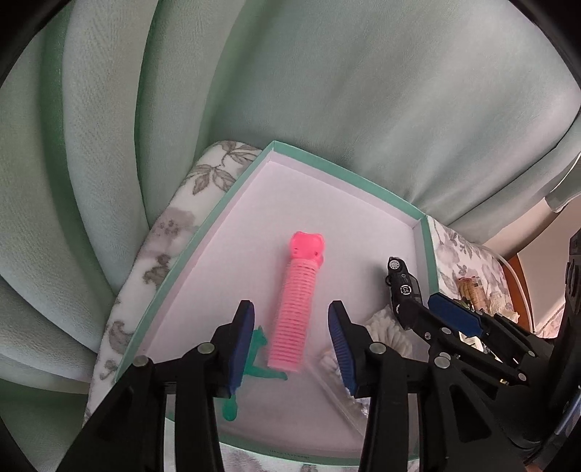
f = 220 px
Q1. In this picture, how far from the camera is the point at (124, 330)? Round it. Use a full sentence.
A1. The point at (124, 330) sits 5 inches from the camera.

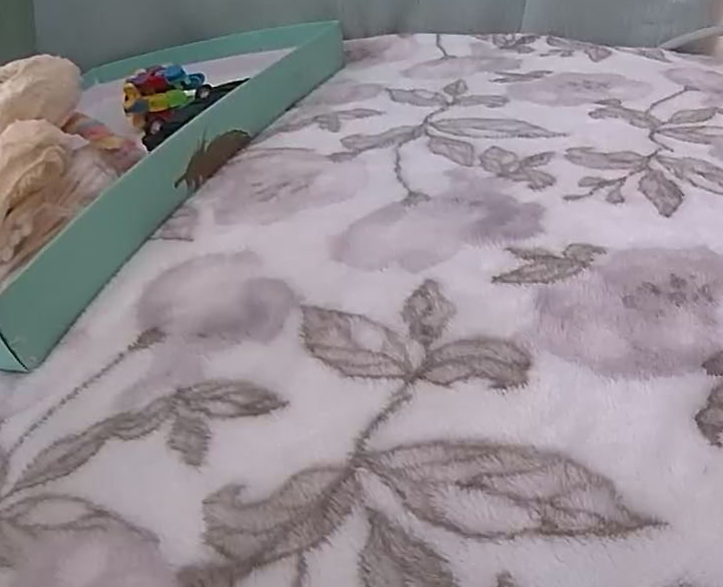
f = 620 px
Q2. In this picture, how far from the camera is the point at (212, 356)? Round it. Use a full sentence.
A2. The point at (212, 356) sits 7 inches from the camera.

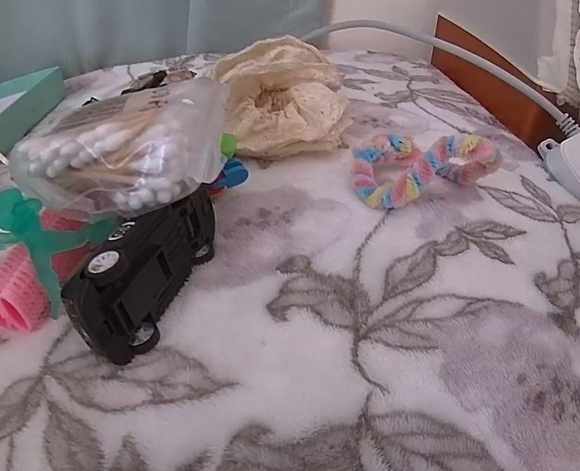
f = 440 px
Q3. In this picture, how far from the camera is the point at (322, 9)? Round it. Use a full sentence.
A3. The point at (322, 9) sits 16 inches from the camera.

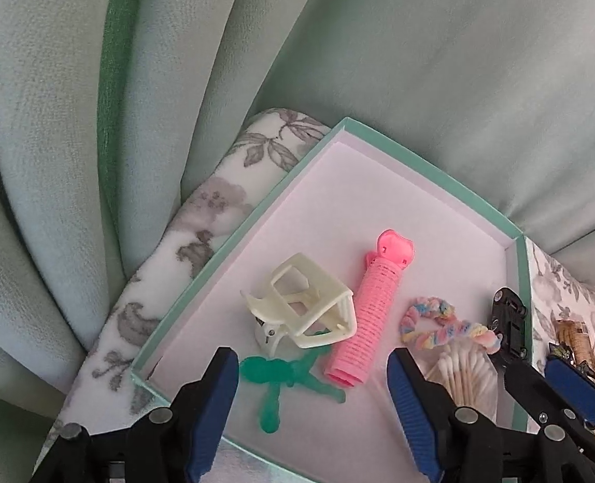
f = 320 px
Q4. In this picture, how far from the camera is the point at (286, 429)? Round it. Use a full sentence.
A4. The point at (286, 429) sits 6 inches from the camera.

